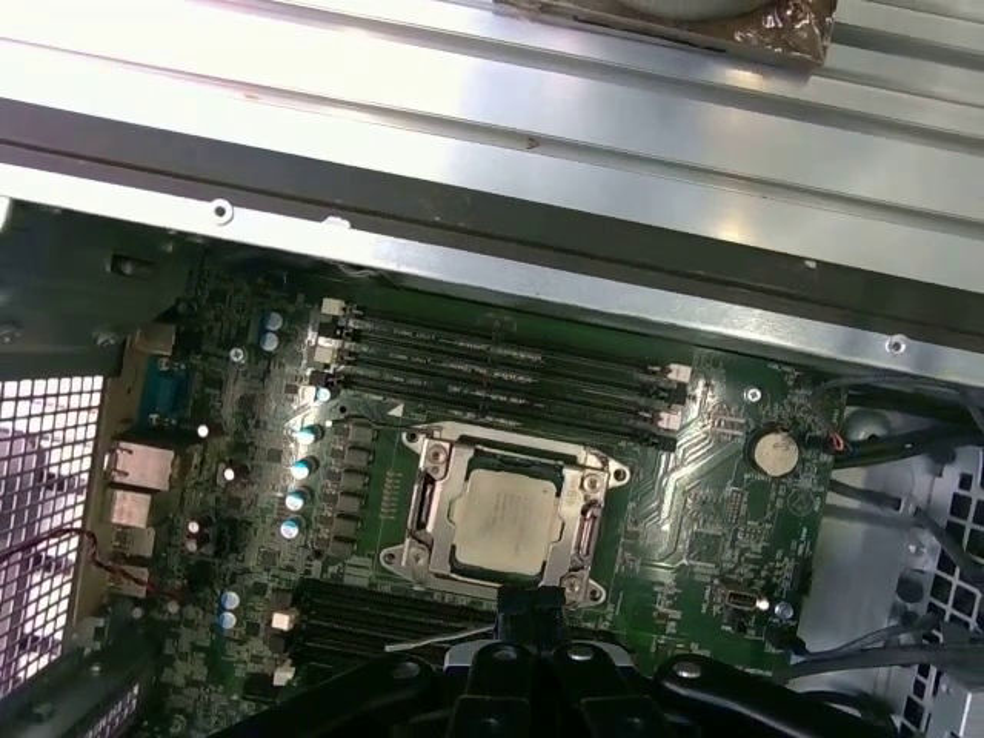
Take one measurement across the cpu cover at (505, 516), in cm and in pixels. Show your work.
True span: about 8.3 cm
Edges: (412, 499), (597, 534)
Span in the image = sqrt((597 - 412)^2 + (534 - 499)^2) = 188 px
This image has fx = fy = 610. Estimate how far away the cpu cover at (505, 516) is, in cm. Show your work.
Depth = focal length * true span / span in the image = 610 * 8.3 / 188 = 26.9 cm
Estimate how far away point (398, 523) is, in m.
0.272
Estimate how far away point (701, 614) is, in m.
0.277
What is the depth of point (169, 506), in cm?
26.1
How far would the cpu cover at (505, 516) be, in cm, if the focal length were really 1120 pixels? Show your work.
Depth = focal length * true span / span in the image = 1120 * 8.3 / 188 = 49.4 cm
